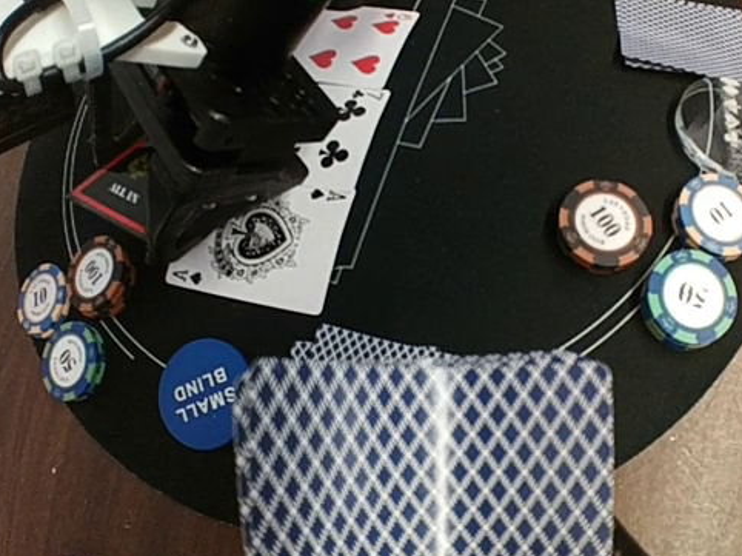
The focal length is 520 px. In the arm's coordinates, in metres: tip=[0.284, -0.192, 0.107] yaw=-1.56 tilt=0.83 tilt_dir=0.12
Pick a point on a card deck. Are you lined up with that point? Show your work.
Card deck: at (422, 484)
Going straight down, the gripper lands at: (448, 528)
Gap right in the picture ≈ 0.000 m
Gap up in the picture ≈ 0.010 m
Picture right, in the arm's axes = (cos(yaw), sin(yaw)) = (cos(-1.56), sin(-1.56)) = (0.011, -1.000)
Picture up, in the arm's axes = (-sin(yaw), cos(yaw)) = (1.000, 0.011)
Move = gap right · picture right + gap up · picture up = 0.000 · (0.011, -1.000) + 0.010 · (1.000, 0.011) = (0.010, 0.000) m
Goal = tip + move = (0.284, -0.192) + (0.010, 0.000) = (0.294, -0.192) m
Distance to move = √(0.010² + 0.000²) = 0.010 m
Lined up (within 0.02 m)? 0.010 < 0.02, so yes
